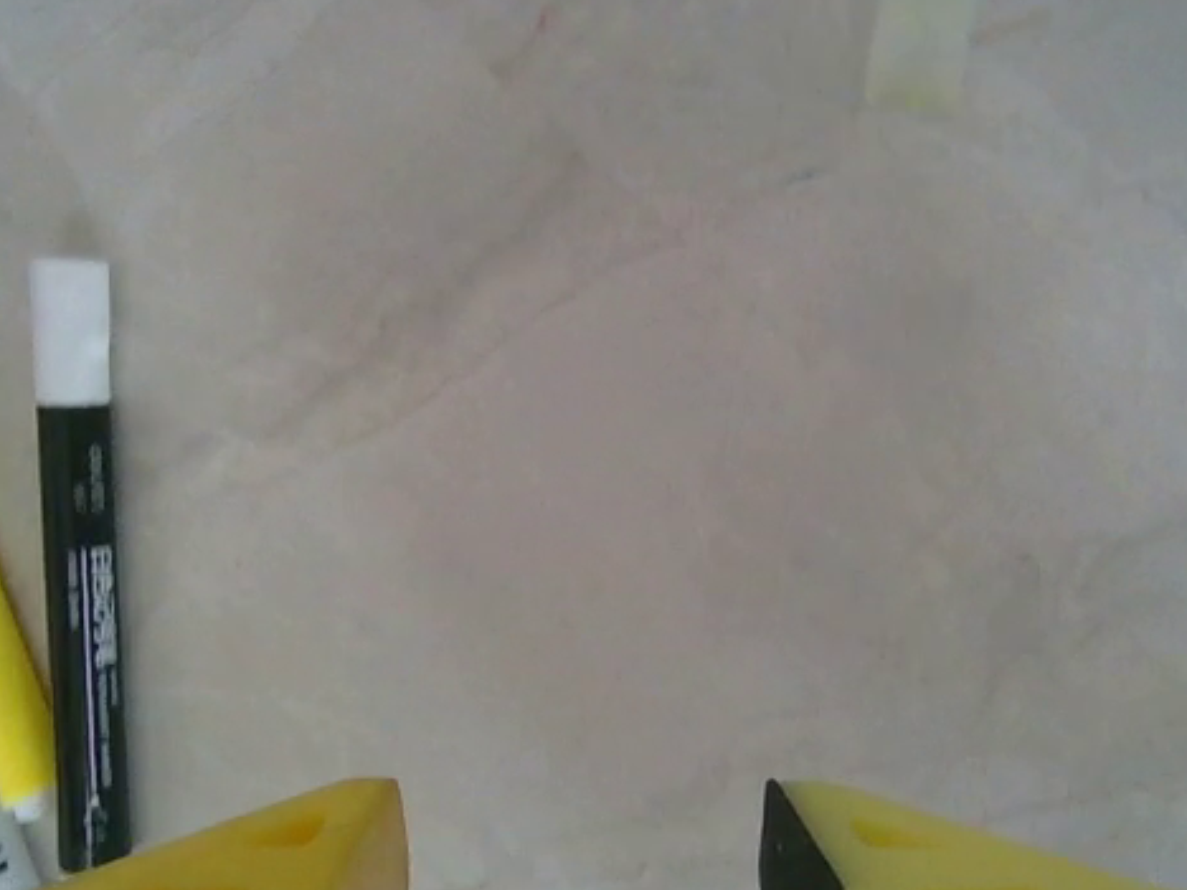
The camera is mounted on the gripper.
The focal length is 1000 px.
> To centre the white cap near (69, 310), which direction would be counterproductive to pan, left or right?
Right
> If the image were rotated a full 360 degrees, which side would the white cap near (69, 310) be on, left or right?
Left
